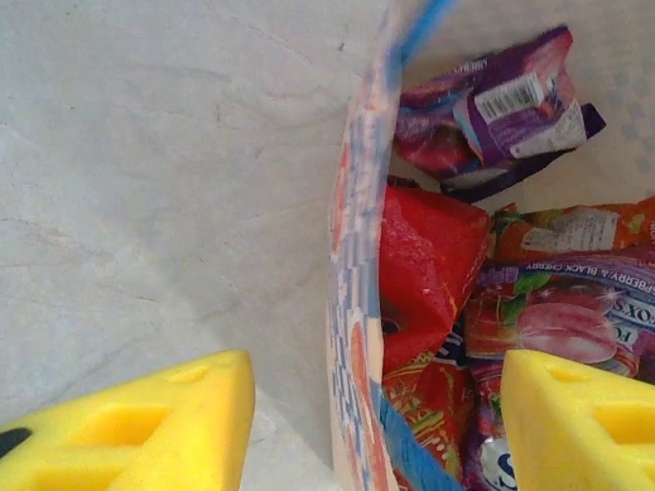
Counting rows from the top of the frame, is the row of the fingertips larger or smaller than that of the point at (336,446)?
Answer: Smaller
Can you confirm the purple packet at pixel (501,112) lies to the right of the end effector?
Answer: Yep
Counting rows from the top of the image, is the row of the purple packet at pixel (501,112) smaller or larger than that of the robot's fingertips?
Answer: Smaller
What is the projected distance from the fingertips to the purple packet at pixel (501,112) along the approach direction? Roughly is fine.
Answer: 20 centimeters
